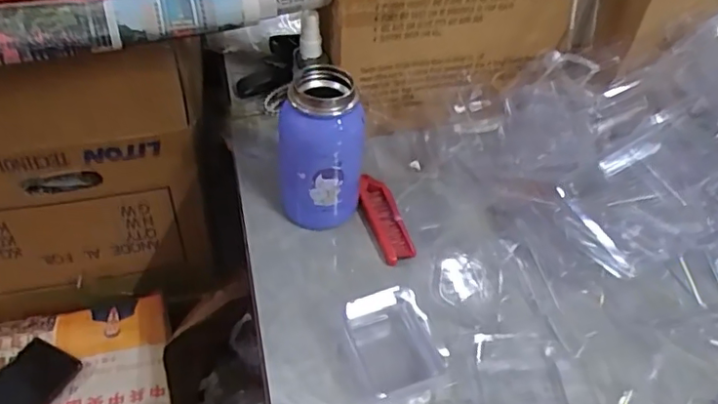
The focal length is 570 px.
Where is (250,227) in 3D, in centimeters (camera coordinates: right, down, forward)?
(-10.5, 2.5, 55.0)

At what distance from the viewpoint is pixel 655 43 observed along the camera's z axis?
58.2 cm

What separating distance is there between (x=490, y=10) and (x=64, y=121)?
460 mm

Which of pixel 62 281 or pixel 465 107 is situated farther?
pixel 62 281

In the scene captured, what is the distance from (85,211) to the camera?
2.327 ft

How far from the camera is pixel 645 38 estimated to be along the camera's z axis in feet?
1.89

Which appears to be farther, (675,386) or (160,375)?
(160,375)

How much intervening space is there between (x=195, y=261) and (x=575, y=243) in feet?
1.71

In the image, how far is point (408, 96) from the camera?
630mm

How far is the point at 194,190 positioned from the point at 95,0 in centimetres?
29.3

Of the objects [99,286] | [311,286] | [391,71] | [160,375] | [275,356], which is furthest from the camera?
[99,286]

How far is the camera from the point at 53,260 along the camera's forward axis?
75.1 cm

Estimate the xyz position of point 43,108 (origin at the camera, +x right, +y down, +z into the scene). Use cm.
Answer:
(-32.1, -9.5, 57.9)

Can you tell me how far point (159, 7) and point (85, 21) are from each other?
61 mm

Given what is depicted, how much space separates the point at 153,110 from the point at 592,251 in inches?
18.62

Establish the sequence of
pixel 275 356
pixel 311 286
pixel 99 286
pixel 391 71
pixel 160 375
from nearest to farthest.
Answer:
pixel 275 356 < pixel 311 286 < pixel 391 71 < pixel 160 375 < pixel 99 286

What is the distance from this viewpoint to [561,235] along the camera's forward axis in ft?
1.70

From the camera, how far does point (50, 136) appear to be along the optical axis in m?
0.61

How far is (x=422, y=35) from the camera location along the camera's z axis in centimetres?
58.5

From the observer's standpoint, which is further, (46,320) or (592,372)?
(46,320)

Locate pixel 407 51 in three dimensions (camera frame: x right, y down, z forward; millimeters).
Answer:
(50, -157, 593)

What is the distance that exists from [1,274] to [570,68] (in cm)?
74.5

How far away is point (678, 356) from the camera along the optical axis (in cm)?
46.7
